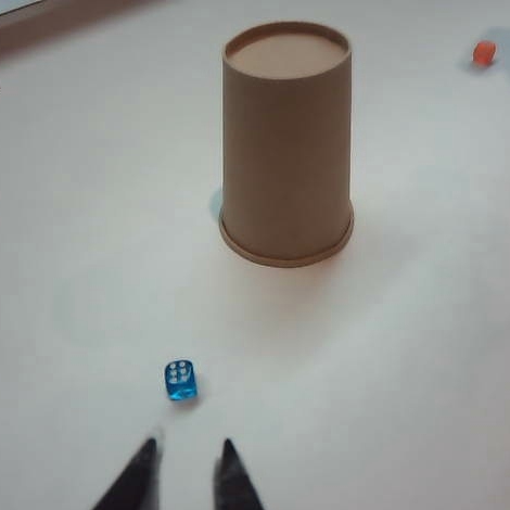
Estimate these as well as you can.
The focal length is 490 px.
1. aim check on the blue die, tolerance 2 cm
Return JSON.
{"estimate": false}
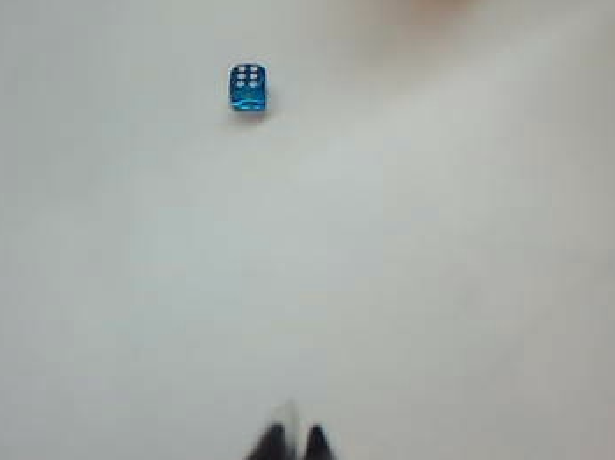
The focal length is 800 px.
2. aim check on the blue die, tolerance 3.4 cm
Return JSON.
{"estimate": false}
